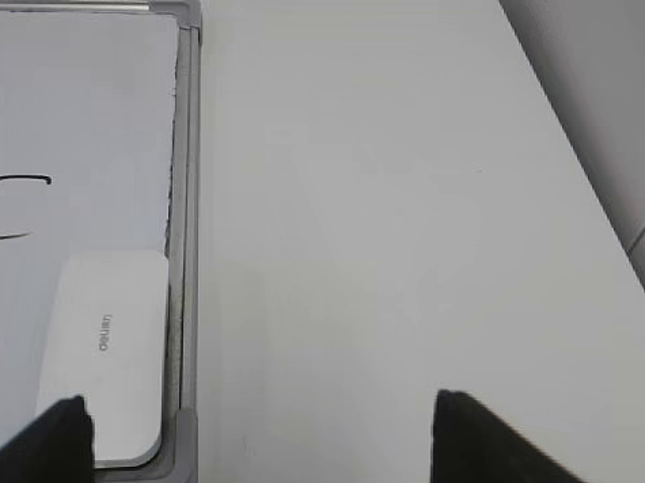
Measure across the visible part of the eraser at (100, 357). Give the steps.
Real span: about 6.3 cm
Edge pixels: (44, 355), (164, 361)
Span in pixels = sqrt((164 - 44)^2 + (361 - 355)^2) = 120 px
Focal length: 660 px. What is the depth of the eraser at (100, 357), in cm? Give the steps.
Distance from the camera = focal length * real span / span in pixels = 660 * 6.3 / 120 = 34.6 cm
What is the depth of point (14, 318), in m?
0.394
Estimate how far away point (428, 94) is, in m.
0.548
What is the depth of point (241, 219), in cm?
45.7
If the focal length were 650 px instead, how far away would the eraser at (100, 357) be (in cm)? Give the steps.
Distance from the camera = focal length * real span / span in pixels = 650 * 6.3 / 120 = 34.1 cm
